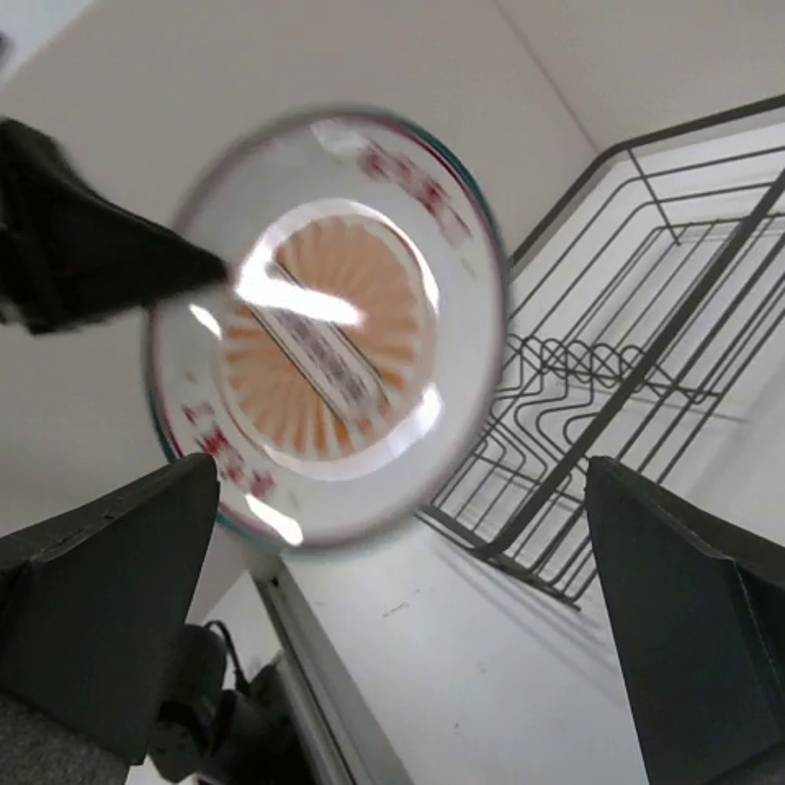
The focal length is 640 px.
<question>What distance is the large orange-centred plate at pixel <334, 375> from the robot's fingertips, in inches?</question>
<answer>5.7</answer>
